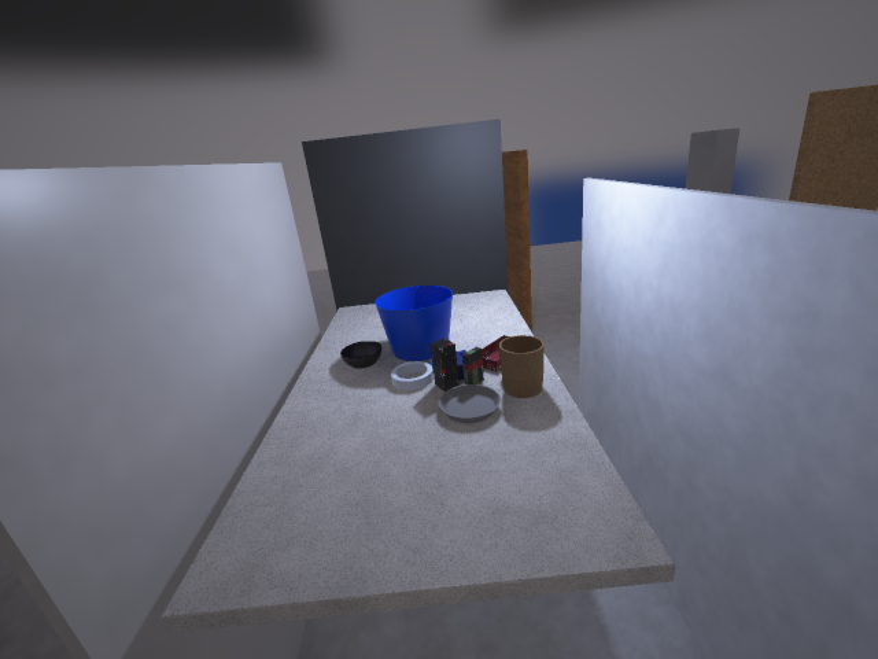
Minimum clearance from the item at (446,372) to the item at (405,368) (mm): 15
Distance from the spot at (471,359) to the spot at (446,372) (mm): 62
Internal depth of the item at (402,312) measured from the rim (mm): 147
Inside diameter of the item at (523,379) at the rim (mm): 83
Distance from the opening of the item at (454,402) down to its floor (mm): 16
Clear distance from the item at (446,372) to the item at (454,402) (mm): 27
